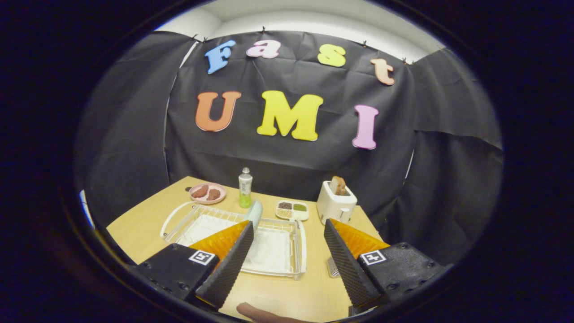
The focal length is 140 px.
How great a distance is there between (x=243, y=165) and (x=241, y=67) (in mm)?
722

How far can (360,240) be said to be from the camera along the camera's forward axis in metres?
0.09

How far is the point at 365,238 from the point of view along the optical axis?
0.09m

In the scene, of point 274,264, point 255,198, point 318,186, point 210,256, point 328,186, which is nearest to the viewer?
point 210,256

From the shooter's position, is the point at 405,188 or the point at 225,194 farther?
the point at 405,188

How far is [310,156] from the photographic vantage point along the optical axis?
0.81m

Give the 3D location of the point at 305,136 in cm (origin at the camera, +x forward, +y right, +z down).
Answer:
(78.3, 8.0, -18.5)

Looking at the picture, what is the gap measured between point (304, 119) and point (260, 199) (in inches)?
21.81

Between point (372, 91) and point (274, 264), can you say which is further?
point (372, 91)

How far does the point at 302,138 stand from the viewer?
78.7cm

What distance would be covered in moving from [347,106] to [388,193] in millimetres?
723

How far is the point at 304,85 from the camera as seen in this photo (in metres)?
0.71

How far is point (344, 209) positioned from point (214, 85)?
42.00 inches

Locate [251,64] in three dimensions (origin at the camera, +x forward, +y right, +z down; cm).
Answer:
(66.1, -24.6, -72.7)

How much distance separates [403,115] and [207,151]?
52.63 inches

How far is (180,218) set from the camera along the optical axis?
1.342ft

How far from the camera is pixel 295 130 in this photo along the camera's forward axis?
2.551 feet

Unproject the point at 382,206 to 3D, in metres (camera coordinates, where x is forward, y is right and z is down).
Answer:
(0.861, 0.671, 0.346)

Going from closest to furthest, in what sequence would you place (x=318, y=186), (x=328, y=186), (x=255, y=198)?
(x=328, y=186)
(x=255, y=198)
(x=318, y=186)

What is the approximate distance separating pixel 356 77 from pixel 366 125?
370 millimetres

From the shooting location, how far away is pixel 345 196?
1.804ft

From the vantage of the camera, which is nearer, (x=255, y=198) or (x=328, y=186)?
(x=328, y=186)

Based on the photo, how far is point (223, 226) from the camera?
1.472ft
